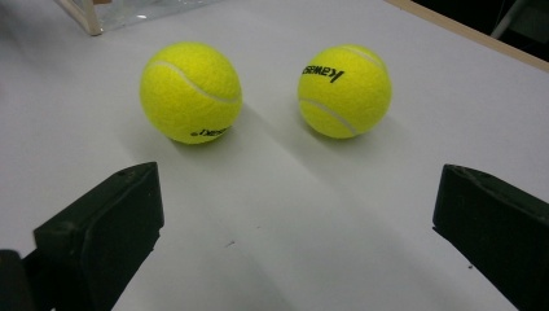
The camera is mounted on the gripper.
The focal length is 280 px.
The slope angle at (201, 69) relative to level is 28 degrees.
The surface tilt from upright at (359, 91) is 41 degrees.
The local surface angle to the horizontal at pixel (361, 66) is 19 degrees.
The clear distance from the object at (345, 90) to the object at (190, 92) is 4 cm.
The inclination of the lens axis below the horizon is 51 degrees.
